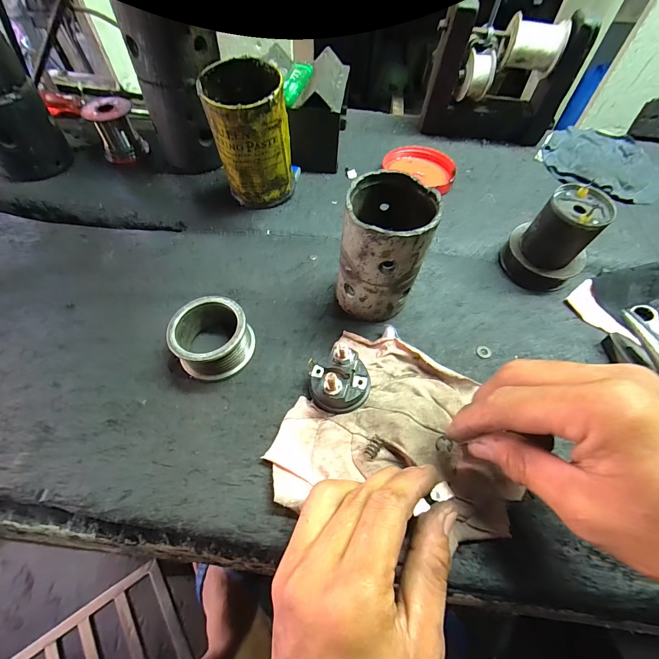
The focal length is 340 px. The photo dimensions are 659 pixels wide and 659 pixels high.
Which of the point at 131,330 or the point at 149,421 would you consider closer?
the point at 149,421

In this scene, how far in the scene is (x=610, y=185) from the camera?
42.0 centimetres

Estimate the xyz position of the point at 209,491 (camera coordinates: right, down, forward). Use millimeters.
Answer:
(-82, 110, 228)

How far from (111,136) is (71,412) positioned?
13.29 inches

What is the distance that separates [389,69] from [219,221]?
8.210 ft

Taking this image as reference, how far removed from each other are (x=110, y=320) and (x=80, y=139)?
0.298 meters

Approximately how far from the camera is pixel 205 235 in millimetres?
365

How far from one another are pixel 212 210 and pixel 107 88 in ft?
1.048

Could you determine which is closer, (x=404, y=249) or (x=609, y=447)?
(x=609, y=447)

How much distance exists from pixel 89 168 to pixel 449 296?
0.464m

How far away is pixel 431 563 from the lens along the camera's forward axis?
0.172 meters

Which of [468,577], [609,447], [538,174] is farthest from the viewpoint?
[538,174]

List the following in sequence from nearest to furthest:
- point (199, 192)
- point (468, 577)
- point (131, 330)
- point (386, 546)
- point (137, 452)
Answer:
point (386, 546)
point (468, 577)
point (137, 452)
point (131, 330)
point (199, 192)

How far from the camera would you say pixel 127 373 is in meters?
0.280

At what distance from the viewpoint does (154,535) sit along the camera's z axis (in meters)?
0.232

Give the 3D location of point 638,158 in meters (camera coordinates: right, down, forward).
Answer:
(0.429, -0.237, 0.466)

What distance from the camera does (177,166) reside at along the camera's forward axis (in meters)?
0.409

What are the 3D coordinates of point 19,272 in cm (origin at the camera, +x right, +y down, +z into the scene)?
(-30.8, -5.7, 33.3)

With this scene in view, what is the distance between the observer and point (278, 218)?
377 mm

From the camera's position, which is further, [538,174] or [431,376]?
[538,174]

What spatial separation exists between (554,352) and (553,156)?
1.078 feet

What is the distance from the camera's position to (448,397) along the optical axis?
0.257 metres

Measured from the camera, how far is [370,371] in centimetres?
27.4
